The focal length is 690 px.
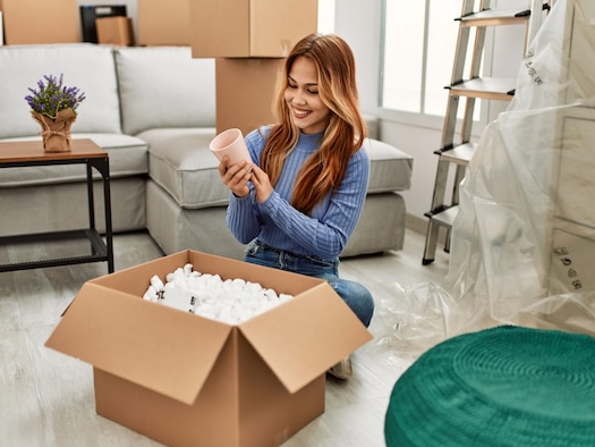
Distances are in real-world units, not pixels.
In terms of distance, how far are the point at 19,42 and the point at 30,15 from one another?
0.17 m

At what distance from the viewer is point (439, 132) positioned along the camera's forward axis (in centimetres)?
321

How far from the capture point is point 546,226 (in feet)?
6.24

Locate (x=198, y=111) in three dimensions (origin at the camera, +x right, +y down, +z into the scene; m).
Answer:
(-0.52, -0.59, 3.61)

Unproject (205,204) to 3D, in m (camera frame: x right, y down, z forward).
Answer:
(-0.35, -0.07, 2.65)

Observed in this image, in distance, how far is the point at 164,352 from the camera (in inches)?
52.0

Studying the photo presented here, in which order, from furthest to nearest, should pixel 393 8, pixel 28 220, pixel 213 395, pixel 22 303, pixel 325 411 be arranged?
pixel 393 8 > pixel 28 220 > pixel 22 303 > pixel 325 411 > pixel 213 395

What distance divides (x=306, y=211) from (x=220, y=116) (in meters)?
1.23

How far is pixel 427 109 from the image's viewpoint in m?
3.34

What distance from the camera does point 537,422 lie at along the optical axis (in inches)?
39.8

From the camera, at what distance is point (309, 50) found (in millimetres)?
1730

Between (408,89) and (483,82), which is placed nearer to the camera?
(483,82)

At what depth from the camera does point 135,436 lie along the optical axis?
1541 mm

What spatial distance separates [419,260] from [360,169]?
1.18 meters

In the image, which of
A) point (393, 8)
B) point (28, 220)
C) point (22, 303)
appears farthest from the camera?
point (393, 8)

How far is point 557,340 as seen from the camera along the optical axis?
130cm

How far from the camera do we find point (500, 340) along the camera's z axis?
4.24ft

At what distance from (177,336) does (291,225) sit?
1.66ft

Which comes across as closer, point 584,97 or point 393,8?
point 584,97

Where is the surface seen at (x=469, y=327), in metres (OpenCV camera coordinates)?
(0.51, 0.30, 2.01)

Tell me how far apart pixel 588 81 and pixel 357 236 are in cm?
129

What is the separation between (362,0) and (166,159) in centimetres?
165
